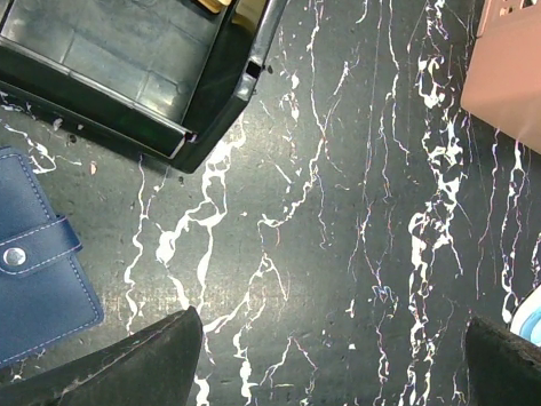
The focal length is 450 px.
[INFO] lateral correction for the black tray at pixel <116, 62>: Left
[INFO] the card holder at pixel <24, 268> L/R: Left
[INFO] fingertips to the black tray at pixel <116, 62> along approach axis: 170 millimeters
